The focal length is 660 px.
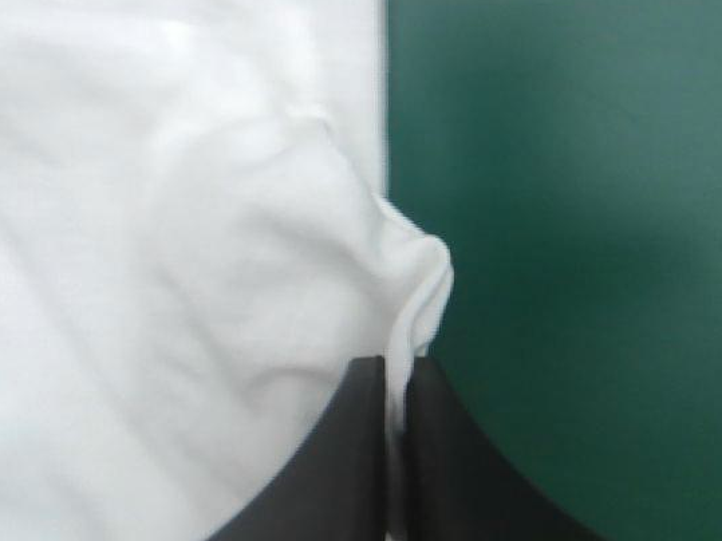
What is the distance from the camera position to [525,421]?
0.157m

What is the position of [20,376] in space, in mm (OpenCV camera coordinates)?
(-84, 26, 170)

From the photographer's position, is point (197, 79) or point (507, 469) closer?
point (507, 469)

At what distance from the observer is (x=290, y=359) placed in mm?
147

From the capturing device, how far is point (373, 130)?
137mm

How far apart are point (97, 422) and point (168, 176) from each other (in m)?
0.068

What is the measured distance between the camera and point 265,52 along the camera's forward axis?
136mm

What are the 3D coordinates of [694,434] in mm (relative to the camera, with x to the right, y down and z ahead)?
(76, 37, 152)

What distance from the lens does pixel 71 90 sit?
0.470ft

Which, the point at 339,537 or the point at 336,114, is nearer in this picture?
the point at 339,537

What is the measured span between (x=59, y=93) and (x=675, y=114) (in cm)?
12.8

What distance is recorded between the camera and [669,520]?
0.160 m

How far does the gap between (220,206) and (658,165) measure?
9.1cm

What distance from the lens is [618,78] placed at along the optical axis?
128mm

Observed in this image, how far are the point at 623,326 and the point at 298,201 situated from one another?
7.6 centimetres

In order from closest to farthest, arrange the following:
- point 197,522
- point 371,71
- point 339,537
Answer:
point 339,537 → point 371,71 → point 197,522

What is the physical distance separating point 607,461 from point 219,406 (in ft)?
0.301

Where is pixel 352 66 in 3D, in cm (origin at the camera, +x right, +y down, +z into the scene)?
(-0.2, -4.2, 13.4)

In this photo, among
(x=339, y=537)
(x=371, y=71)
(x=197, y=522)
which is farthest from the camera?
(x=197, y=522)

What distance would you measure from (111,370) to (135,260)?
30mm

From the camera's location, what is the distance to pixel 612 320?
0.478 ft

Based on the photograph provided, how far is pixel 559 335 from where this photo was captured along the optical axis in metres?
0.149
